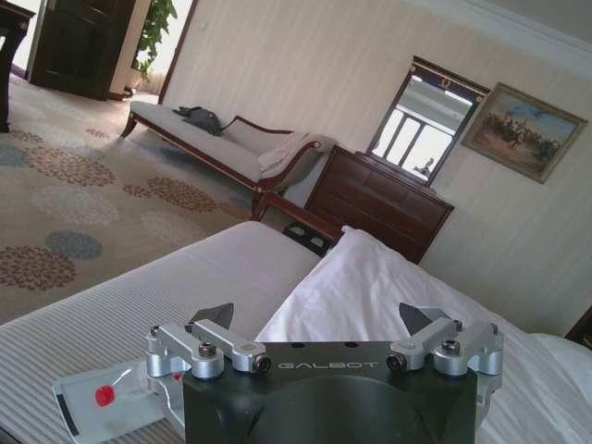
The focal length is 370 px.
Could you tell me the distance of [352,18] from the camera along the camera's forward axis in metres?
3.46

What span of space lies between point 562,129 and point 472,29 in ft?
3.87

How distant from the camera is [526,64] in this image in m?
3.15

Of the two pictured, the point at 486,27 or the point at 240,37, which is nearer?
the point at 486,27

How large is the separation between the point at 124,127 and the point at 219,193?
1417mm

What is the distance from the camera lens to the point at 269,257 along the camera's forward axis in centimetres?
152.4

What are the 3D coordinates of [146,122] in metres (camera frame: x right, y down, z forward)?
(-1.442, -0.993, 3.451)

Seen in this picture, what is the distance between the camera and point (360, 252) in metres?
1.54

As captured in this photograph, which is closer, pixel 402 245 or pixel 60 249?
pixel 60 249

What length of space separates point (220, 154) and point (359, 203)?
1.33 metres

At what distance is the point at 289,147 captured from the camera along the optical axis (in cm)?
323.9

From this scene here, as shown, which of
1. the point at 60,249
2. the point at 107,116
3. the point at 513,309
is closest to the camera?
the point at 60,249

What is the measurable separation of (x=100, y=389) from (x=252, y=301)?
57.8cm

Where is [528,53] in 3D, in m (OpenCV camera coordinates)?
(1.987, -1.502, 3.129)

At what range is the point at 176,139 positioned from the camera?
133.65 inches

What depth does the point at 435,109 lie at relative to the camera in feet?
11.07

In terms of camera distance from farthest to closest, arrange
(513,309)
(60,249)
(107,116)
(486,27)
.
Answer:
1. (107,116)
2. (513,309)
3. (486,27)
4. (60,249)

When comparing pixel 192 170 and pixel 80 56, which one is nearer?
pixel 192 170

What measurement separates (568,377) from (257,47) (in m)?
3.68

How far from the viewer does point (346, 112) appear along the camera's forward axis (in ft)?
11.88

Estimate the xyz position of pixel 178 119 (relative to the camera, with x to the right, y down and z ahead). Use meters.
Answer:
(-1.142, -1.026, 3.479)

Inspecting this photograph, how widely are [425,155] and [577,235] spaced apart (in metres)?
1.52

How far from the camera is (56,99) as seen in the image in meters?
3.58
